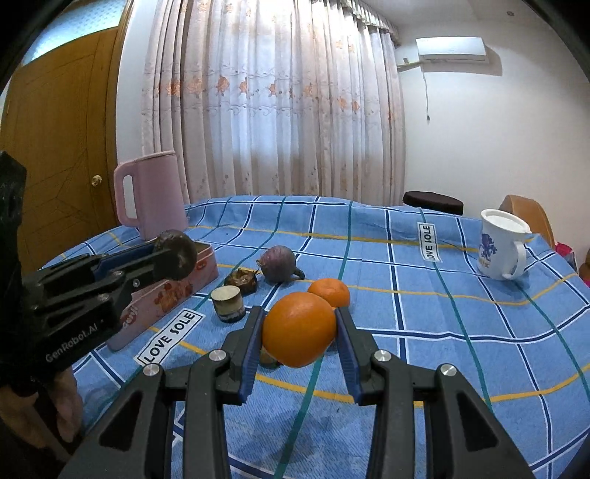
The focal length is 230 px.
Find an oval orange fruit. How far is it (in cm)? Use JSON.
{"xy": [299, 325], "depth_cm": 9.7}
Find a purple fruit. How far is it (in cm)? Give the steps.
Position in the image: (277, 265)
Edge pixels: (270, 248), (286, 280)
Size in the image = sqrt((286 - 270)**2 + (280 - 248)**2) = 36 px
Actual size ~ 4.7 cm
Distance from the camera = focal length * actual size / size in the image = 230 * 4.7 / 36 = 30.0 cm
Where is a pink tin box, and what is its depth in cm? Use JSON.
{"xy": [150, 303], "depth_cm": 21.7}
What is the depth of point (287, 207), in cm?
49.5
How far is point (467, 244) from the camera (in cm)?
34.4
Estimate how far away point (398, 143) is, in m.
2.036
